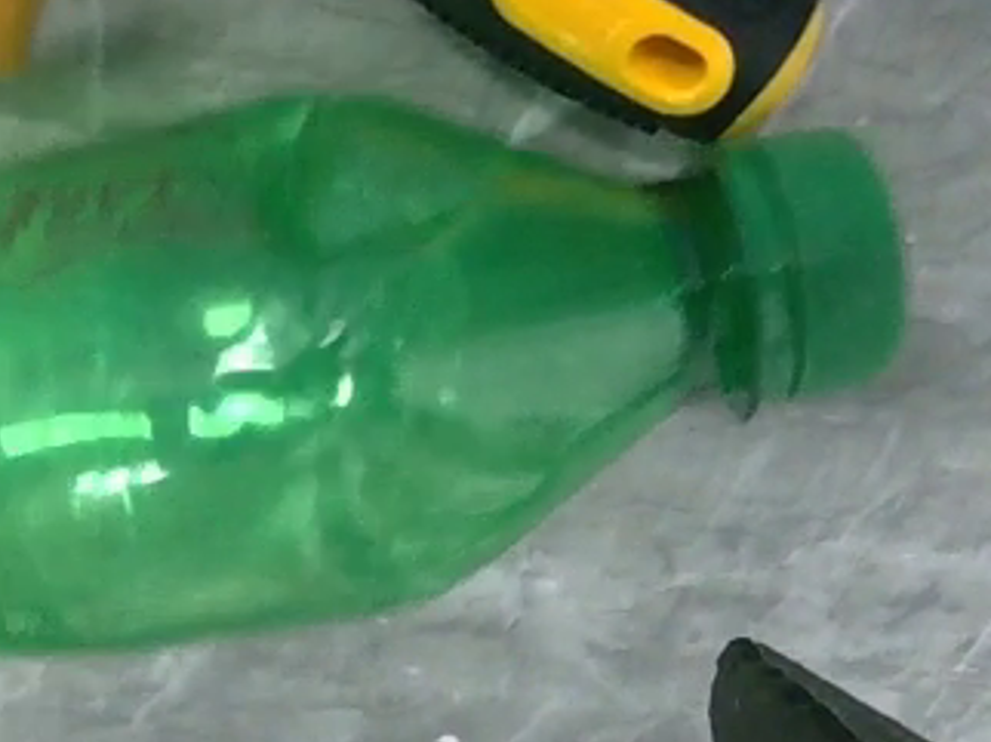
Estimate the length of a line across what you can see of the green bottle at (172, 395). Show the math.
Physical size ≈ 5.8 cm
Endpoints: (121, 137), (220, 632)
Size in the image = sqrt((220 - 121)^2 + (632 - 137)^2) = 505 px
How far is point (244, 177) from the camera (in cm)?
14.4
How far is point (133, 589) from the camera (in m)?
0.148
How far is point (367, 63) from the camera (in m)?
0.171
